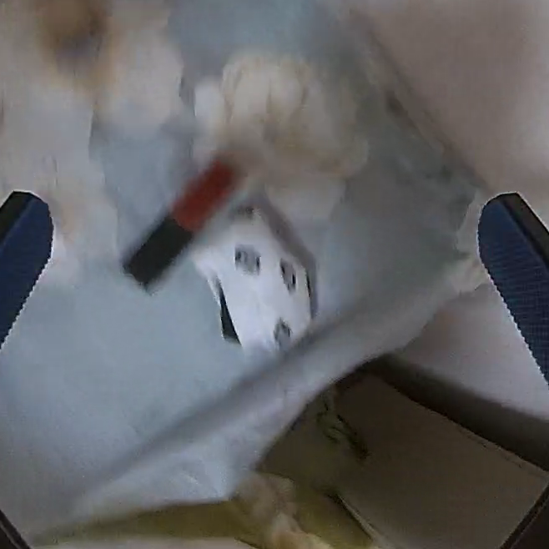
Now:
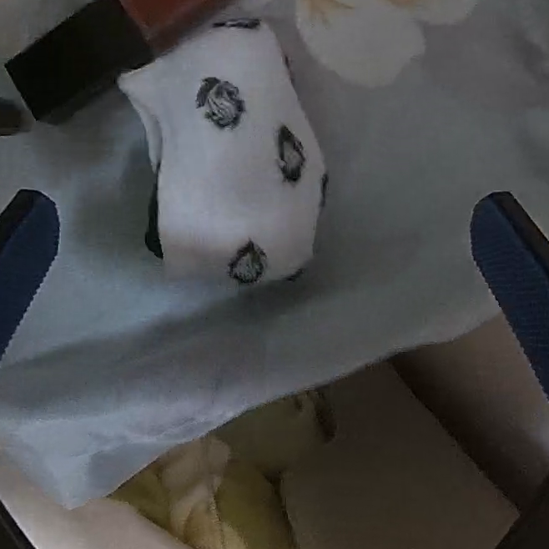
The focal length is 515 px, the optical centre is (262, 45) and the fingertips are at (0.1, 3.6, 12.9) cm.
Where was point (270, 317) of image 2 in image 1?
[299, 358]
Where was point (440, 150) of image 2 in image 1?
[365, 241]
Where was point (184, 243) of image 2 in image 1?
[248, 332]
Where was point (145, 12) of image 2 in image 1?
[189, 220]
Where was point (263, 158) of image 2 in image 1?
[276, 278]
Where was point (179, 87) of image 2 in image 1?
[223, 256]
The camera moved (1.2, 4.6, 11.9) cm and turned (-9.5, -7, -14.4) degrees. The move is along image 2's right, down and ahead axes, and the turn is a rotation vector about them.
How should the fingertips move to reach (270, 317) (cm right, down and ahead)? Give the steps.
In image 1: (299, 358)
Lens distortion: too large to triangulate
Depth: about 13.3 cm
Right of the camera: about 0.2 cm
Down from the camera: about 7.8 cm
Offset = (right, down, depth) - fingertips = (0.2, 7.8, 13.3) - (0.1, 3.6, 12.9) = (0.1, 4.2, 0.4) cm
If I closed now, would that point be between the fingertips? no
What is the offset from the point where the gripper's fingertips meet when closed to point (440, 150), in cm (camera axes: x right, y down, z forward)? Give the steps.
In image 1: (365, 241)
Lens distortion: too large to triangulate
Depth: about 15.1 cm
Right of the camera: about 5.6 cm
Down from the camera: about 3.3 cm
Offset = (right, down, depth) - fingertips = (5.6, 3.3, 15.1) - (0.1, 3.6, 12.9) = (5.5, -0.3, 2.2) cm
If I closed now, would that point be between the fingertips? no
